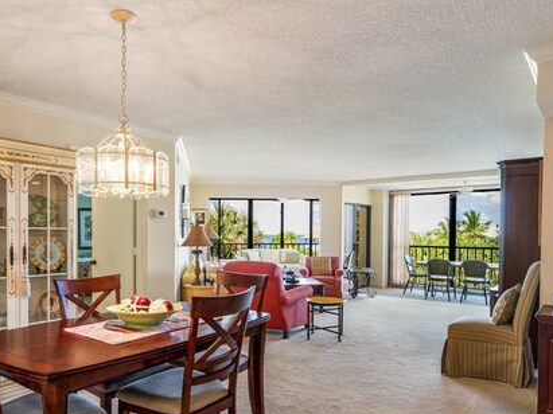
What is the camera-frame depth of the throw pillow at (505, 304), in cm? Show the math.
Opposite edges: (517, 283), (503, 324)
Physical size across the line of sight ≈ 37.9 cm
Apparent size = √((517 - 503)² + (324 - 283)²) = 43 px
Focal length ≈ 430 px
Distance from the camera = focal length × physical size / apparent size = 430 × 37.9 / 43 = 379.0 cm
